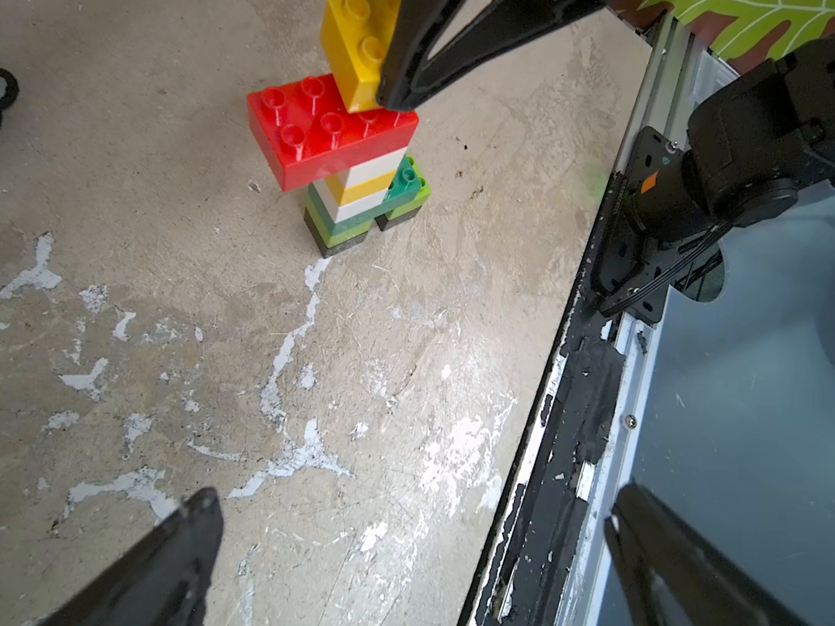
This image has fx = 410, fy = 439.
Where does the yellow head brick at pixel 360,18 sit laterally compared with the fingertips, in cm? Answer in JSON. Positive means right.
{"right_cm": -2.3}

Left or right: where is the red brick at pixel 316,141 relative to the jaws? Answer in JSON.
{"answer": "left"}

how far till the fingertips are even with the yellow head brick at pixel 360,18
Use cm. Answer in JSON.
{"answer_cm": 10.4}

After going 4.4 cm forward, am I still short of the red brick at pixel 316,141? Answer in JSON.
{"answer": true}

